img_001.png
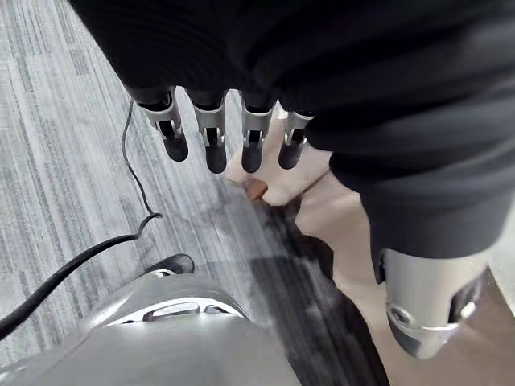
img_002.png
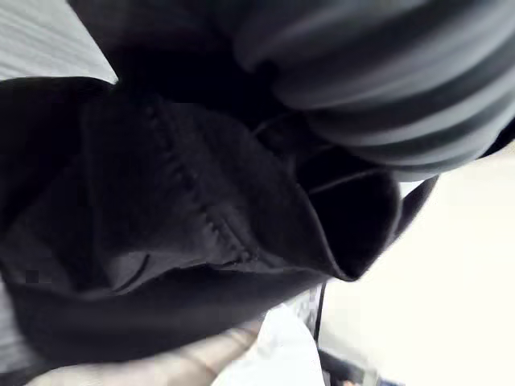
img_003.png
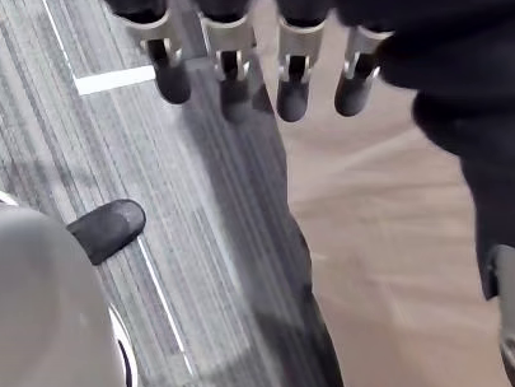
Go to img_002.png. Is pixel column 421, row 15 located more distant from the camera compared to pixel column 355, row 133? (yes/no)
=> no
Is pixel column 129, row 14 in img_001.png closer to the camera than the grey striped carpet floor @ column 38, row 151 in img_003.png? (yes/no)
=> yes
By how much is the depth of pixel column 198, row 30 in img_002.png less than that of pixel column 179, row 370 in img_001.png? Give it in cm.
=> 7.5 centimeters
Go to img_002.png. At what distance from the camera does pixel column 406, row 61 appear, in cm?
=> approximately 4.8 centimeters
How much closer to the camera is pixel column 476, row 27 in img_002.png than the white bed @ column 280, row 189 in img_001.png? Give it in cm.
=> 45.1 centimeters
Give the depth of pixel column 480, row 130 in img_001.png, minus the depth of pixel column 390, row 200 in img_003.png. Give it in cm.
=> -38.0 centimeters
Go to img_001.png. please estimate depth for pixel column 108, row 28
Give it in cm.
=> approximately 6.2 centimeters
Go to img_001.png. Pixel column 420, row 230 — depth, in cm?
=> approximately 6.2 centimeters
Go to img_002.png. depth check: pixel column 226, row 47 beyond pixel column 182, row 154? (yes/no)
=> no
